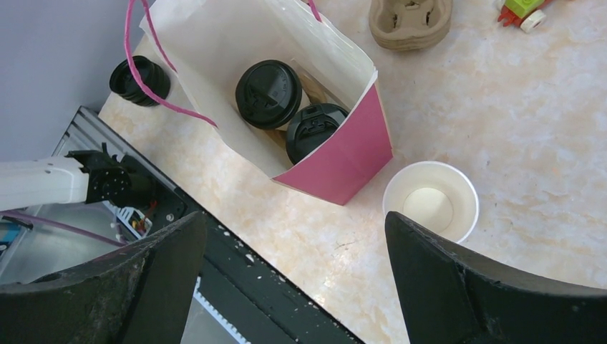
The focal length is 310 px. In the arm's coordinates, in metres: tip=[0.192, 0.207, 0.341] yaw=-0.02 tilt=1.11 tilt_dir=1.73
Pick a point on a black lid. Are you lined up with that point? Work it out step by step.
Black lid: pixel (268, 89)
Spot straight below the gripper: (375, 233)
Error right in the image ≈ -0.107 m
Error up in the image ≈ 0.176 m
Image right, in the arm's axes = (cos(yaw), sin(yaw)) = (cos(-0.02), sin(-0.02)) = (1.000, -0.020)
Image up, in the arm's axes = (-sin(yaw), cos(yaw)) = (0.020, 1.000)
Move = error right × image right + error up × image up = -0.107 × (1.000, -0.020) + 0.176 × (0.020, 1.000) = (-0.103, 0.178) m
Target = tip + move = (0.192, 0.207) + (-0.103, 0.178) = (0.089, 0.385) m
Distance to move = √((-0.103)² + 0.178²) = 0.206 m
Lined up (within 0.02 m)? 0.206 ≥ 0.02, so no
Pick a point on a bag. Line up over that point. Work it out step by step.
Bag: pixel (222, 35)
Spot straight below the gripper: (375, 233)
Error right in the image ≈ -0.139 m
Error up in the image ≈ 0.220 m
Image right, in the arm's axes = (cos(yaw), sin(yaw)) = (cos(-0.02), sin(-0.02)) = (1.000, -0.020)
Image up, in the arm's axes = (-sin(yaw), cos(yaw)) = (0.020, 1.000)
Move = error right × image right + error up × image up = -0.139 × (1.000, -0.020) + 0.220 × (0.020, 1.000) = (-0.135, 0.223) m
Target = tip + move = (0.192, 0.207) + (-0.135, 0.223) = (0.057, 0.430) m
Distance to move = √((-0.135)² + 0.223²) = 0.261 m
Lined up before moving (within 0.02 m)? 0.261 ≥ 0.02, so no
